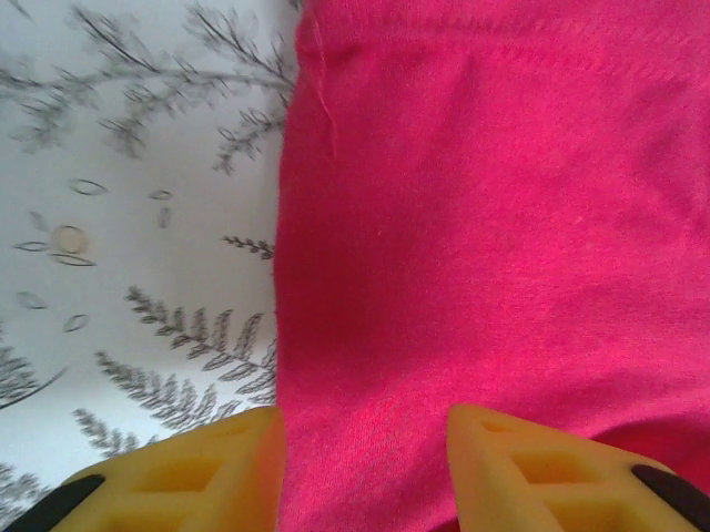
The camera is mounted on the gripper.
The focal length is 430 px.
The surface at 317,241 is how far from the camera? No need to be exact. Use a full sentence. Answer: The distance between the lens and the surface at 317,241 is 11 cm.
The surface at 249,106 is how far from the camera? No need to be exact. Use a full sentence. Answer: The distance between the lens and the surface at 249,106 is 10 cm.
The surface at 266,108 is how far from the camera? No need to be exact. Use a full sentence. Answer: The distance between the lens and the surface at 266,108 is 10 cm.
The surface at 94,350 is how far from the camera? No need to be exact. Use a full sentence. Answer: The distance between the lens and the surface at 94,350 is 11 cm.
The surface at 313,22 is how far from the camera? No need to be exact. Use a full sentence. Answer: The distance between the lens and the surface at 313,22 is 10 cm.
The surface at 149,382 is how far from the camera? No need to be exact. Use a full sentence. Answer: The distance between the lens and the surface at 149,382 is 12 cm.
